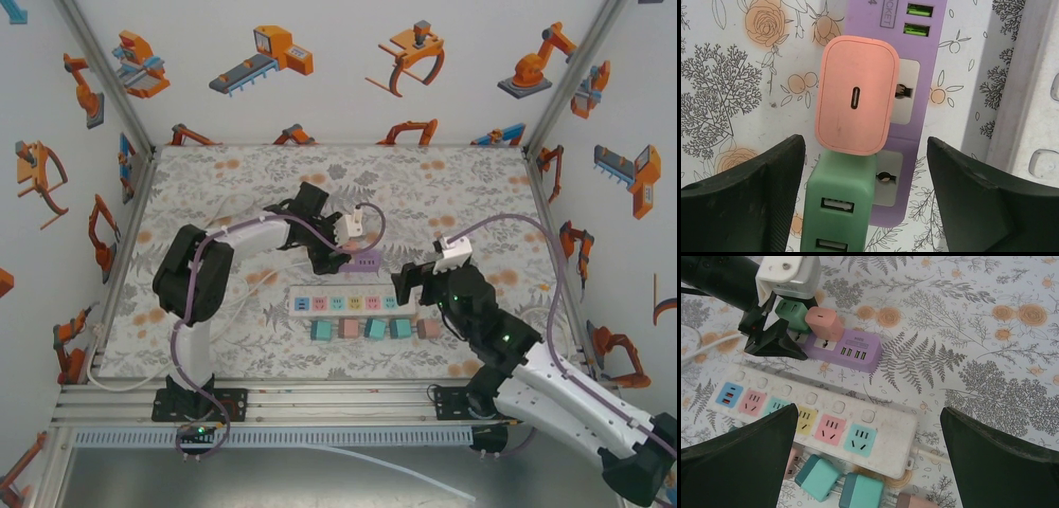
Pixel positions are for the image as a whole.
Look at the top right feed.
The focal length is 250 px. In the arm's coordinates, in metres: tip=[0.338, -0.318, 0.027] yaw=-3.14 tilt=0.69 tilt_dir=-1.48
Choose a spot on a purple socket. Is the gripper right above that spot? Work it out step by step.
Purple socket: pixel (919, 52)
Spot straight below the gripper: (864, 141)
Error right in the picture ≈ 0.029 m
Error up in the picture ≈ 0.051 m
Picture right, in the arm's axes = (cos(yaw), sin(yaw)) = (cos(-3.14), sin(-3.14)) = (-1.000, -0.002)
Picture up, in the arm's axes = (-sin(yaw), cos(yaw)) = (0.002, -1.000)
Move = error right * picture right + error up * picture up = 0.029 * (-1.000, -0.002) + 0.051 * (0.002, -1.000) = (-0.029, -0.051) m
New position = tip + move = (0.338, -0.318) + (-0.029, -0.051) = (0.309, -0.369) m
Distance to move = sqrt((-0.029)^2 + (-0.051)^2) = 0.059 m
Lined up (within 0.02 m)? 0.059 >= 0.02, so no
